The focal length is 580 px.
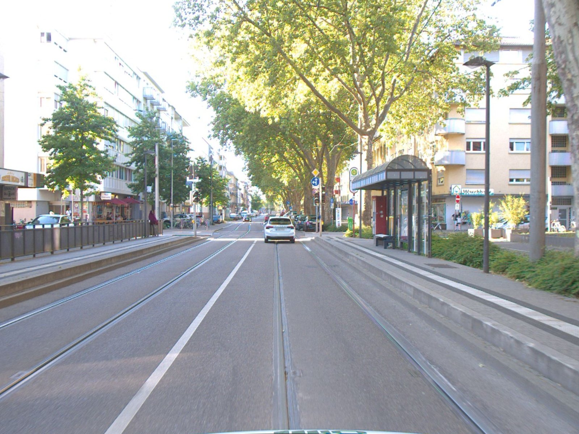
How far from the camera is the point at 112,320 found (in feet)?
28.5

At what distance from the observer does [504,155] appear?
54.6 m

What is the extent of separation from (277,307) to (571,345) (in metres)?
5.24

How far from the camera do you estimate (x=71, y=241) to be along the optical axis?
67.4 ft

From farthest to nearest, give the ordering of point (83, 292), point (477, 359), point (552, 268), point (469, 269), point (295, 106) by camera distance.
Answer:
point (295, 106) → point (469, 269) → point (83, 292) → point (552, 268) → point (477, 359)

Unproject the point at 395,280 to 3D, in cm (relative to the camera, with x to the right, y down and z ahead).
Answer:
(215, 121, 1180)

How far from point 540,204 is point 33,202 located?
47.7m

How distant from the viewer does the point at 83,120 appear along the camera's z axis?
34906 mm

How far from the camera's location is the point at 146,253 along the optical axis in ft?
69.4

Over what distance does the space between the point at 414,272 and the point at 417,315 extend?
11.2 ft

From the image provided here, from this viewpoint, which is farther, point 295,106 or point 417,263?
point 295,106

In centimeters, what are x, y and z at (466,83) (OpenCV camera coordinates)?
(1089, -783, 3596)

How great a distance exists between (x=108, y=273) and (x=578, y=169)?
37.0 ft

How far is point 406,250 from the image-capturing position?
20.6 m

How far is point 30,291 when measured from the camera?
10698 mm

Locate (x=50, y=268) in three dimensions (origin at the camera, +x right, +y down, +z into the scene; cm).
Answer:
(-543, 111, 1327)

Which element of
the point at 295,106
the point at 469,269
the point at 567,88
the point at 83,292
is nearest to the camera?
the point at 567,88

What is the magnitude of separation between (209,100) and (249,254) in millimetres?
32867

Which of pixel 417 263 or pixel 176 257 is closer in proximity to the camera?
pixel 417 263

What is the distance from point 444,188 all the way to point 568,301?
48771 mm

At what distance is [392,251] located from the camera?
769 inches

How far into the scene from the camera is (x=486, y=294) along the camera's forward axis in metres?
8.85

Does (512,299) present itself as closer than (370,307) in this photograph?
Yes
